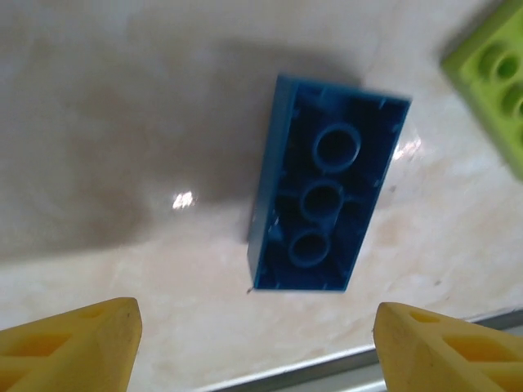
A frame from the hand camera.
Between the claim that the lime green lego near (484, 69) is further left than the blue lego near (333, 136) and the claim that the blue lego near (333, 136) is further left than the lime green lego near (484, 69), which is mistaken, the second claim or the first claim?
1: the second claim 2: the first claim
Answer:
2
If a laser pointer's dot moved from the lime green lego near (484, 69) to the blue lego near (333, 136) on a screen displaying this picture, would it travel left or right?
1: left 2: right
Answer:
1
